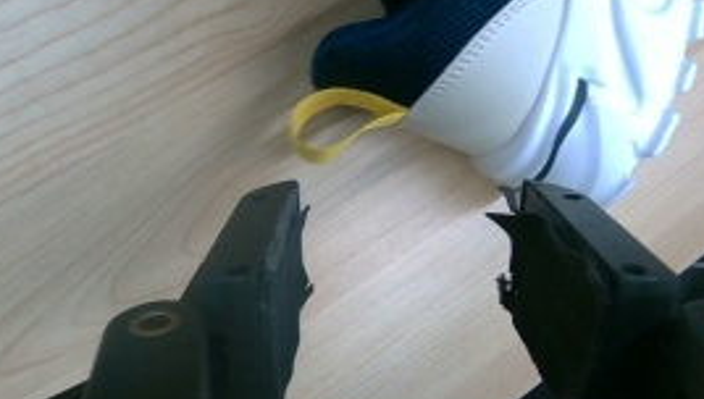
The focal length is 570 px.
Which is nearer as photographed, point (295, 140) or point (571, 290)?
point (571, 290)

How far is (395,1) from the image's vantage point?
0.180 meters

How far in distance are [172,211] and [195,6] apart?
7.3cm

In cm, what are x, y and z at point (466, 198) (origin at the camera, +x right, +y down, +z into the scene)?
(4.7, 0.0, 23.1)

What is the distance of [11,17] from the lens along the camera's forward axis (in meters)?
0.195

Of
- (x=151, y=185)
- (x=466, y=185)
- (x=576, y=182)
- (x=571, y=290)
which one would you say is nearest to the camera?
(x=571, y=290)

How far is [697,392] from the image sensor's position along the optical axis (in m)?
0.064

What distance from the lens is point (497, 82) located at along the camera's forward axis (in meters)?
0.166

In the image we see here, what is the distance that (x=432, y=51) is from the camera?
0.536 feet

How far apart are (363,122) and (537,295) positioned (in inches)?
5.28

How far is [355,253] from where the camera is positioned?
222 mm

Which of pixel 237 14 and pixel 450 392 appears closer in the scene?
pixel 237 14

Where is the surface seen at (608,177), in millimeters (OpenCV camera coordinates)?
(84, -7, 184)

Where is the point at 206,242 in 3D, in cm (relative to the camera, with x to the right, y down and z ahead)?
(-5.3, 1.6, 20.9)

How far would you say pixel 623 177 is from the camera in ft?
0.608

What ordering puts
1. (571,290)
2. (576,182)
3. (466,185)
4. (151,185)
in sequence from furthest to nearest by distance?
(466,185) → (151,185) → (576,182) → (571,290)

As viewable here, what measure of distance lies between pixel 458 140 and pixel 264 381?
4.75 inches

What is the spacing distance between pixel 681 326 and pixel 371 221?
156 mm

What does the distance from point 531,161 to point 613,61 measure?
1.47 inches

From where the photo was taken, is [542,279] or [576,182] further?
[576,182]

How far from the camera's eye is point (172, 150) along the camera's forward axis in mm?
207

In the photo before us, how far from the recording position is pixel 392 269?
0.739 feet

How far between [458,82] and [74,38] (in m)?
0.130
